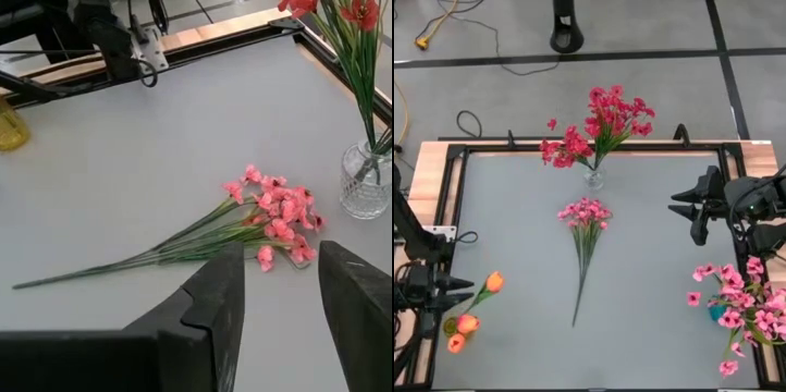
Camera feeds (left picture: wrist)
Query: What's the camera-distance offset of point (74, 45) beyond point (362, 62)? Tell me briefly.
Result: Close to 66.6 cm.
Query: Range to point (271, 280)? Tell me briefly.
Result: Depth: 7.4 cm.
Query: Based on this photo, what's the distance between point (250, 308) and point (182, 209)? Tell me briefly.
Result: roughly 44.0 cm
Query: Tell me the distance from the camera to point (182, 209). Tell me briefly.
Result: Maybe 50.1 cm.
